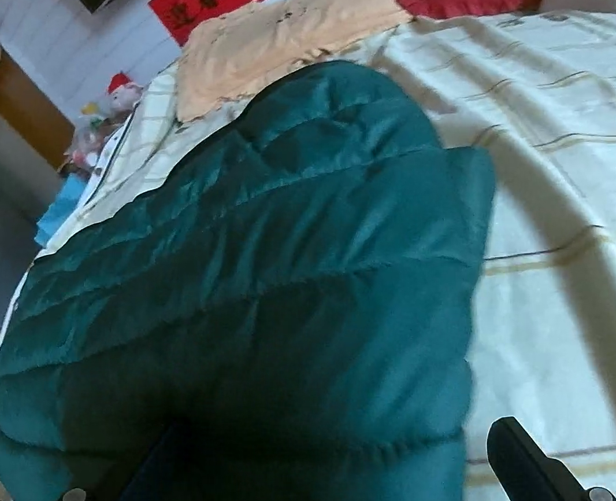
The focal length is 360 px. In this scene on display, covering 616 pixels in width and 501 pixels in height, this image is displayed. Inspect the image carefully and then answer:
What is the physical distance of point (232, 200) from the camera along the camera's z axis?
0.140 meters

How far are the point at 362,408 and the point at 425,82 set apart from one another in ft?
1.018

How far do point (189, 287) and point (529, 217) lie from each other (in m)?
0.164

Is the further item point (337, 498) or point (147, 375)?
point (147, 375)

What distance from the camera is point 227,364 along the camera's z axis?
92 mm

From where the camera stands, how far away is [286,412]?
3.07 inches

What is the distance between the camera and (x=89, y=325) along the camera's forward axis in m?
0.143

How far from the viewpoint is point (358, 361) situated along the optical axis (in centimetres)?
7.8

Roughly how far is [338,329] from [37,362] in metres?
0.176

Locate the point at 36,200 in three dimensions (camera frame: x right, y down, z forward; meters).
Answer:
(-1.559, -0.375, 1.611)

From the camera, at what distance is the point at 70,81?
1139 millimetres

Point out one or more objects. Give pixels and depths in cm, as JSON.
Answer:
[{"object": "peach pillow", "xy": [283, 29], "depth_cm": 76.9}]

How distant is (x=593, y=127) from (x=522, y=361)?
0.186 meters

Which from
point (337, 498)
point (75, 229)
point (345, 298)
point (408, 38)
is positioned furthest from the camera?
point (75, 229)

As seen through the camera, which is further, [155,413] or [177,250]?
[177,250]

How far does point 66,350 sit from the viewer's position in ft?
0.464

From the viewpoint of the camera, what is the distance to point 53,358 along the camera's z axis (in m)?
0.144

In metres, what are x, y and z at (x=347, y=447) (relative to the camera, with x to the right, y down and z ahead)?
(0.009, 0.044, 0.070)
